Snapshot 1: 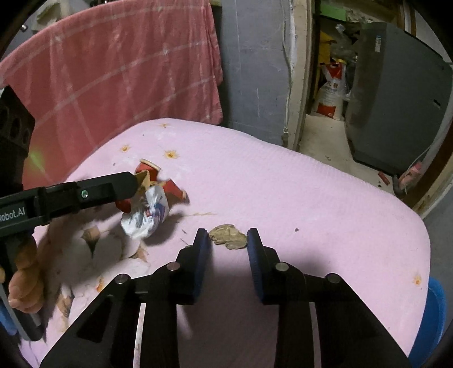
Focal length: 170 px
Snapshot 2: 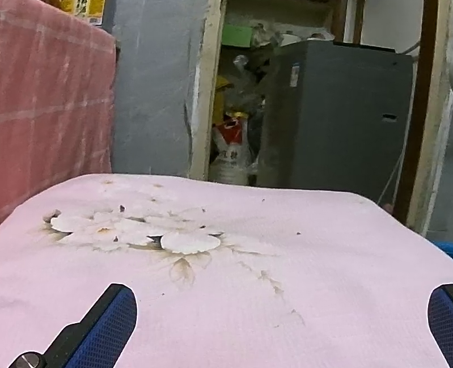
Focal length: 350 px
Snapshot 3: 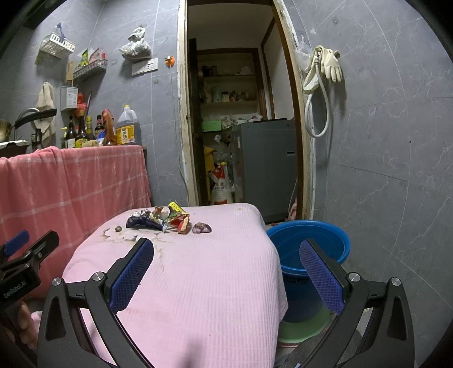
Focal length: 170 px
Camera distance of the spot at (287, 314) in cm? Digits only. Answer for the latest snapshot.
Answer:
41.5
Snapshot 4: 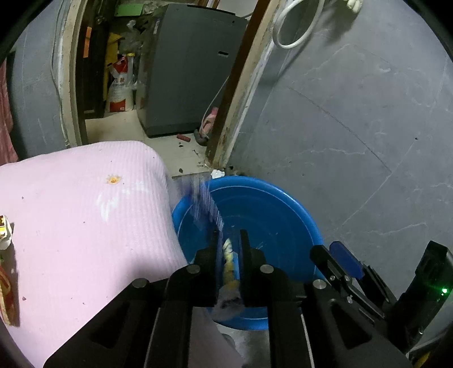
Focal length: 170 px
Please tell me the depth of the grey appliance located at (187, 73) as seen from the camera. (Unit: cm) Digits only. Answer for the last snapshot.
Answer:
78.4
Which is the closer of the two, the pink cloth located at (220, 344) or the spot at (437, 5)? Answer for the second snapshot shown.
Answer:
pink cloth located at (220, 344)
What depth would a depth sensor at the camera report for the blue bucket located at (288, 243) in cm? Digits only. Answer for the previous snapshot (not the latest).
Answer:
56.3
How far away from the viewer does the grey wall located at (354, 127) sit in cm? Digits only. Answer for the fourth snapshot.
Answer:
42.2
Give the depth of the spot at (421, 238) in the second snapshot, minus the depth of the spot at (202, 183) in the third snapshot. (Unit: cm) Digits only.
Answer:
-146.7
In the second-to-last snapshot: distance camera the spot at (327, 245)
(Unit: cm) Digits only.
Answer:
47.3
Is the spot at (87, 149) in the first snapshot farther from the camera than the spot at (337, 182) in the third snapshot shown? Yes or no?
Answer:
no
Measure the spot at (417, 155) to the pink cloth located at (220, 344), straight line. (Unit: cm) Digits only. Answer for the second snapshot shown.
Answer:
104.8
